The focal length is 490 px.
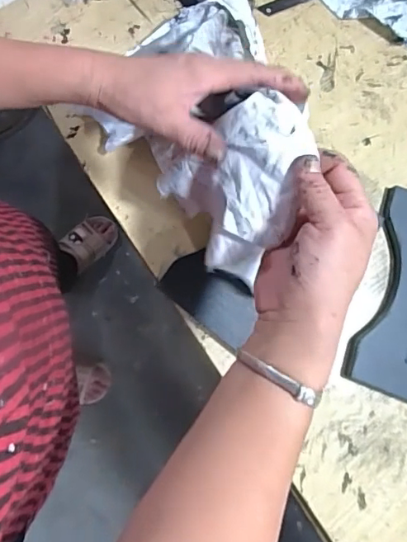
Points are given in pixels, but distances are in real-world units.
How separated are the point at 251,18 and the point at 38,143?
3.405 feet

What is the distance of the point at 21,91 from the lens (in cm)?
32.1

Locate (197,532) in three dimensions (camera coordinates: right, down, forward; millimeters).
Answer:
(-5, 122, 292)

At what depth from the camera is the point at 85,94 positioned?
0.32 m

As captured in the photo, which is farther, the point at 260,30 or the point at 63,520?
the point at 63,520

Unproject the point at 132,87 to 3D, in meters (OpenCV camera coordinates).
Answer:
(-0.050, -0.129, 0.315)

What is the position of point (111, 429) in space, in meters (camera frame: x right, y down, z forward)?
(-0.231, 0.348, 1.314)

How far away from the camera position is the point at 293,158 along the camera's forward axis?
327mm

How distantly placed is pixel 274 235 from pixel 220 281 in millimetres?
145

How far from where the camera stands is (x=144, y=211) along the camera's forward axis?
1.612 ft

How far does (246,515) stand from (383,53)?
18.61 inches

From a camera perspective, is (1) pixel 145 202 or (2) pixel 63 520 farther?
(2) pixel 63 520

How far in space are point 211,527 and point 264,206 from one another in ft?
0.59

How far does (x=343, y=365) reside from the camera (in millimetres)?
511

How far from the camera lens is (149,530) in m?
0.30

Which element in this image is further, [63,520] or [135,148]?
[63,520]

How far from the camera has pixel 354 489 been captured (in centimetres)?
51.2

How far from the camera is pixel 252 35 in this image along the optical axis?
0.47 metres

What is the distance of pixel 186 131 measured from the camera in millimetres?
318

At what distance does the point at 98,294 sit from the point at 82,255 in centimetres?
12.1

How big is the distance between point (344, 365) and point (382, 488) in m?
0.10
